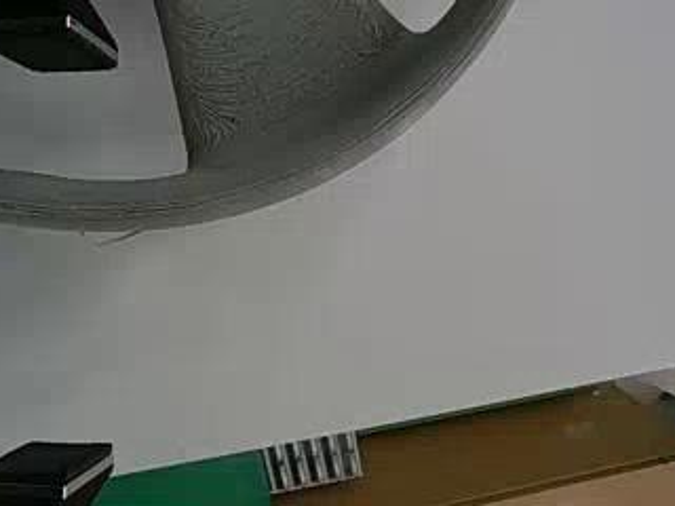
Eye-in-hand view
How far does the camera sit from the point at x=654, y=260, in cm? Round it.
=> 25 centimeters
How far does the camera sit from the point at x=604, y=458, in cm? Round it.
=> 103 centimeters
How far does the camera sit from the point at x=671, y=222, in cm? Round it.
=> 25 centimeters
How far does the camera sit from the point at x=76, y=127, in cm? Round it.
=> 22 centimeters
